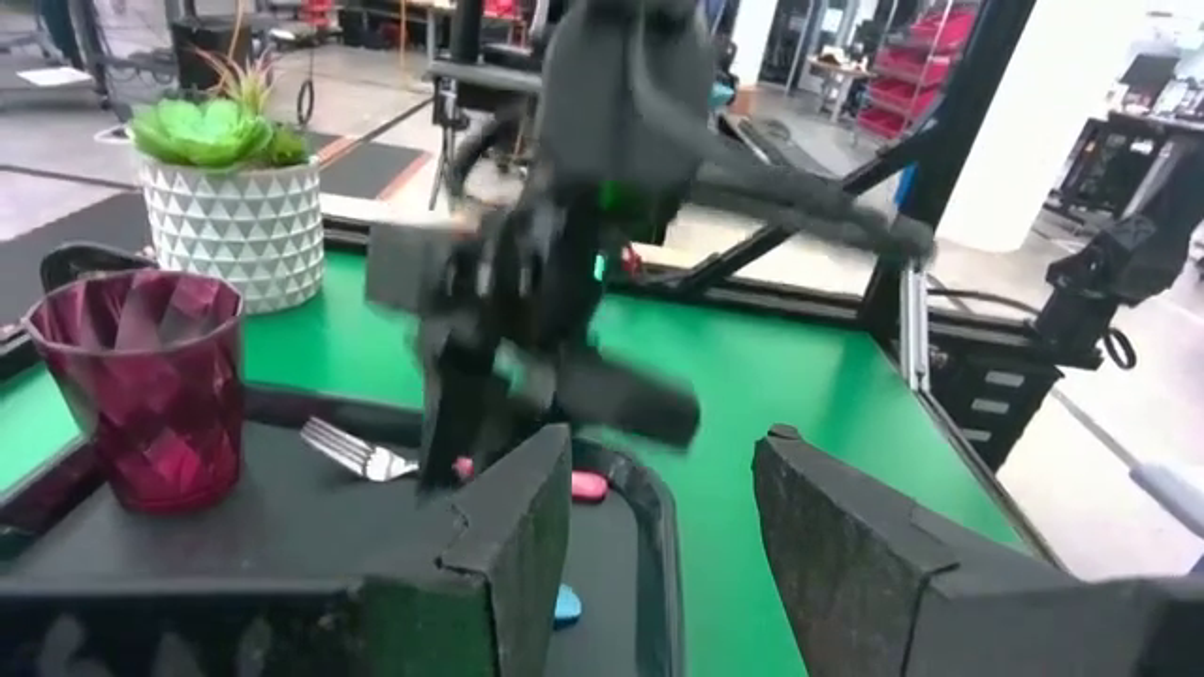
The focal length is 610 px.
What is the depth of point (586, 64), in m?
0.209
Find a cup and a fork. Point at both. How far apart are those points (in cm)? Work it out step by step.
Cup: at (136, 331), depth ≈ 37.1 cm
Fork: at (365, 459), depth ≈ 41.5 cm
Offset in the image plane ≈ 15.2 cm
Depth offset = 41.5 - 37.1 = 4.4 cm
Distance = √(offset in the image plane² + depth offset²) = √(15.2² + 4.4²) = 15.8 cm
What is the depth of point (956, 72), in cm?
58.5
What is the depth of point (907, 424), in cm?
57.9
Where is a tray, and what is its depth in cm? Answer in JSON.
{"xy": [72, 538], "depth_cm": 33.5}
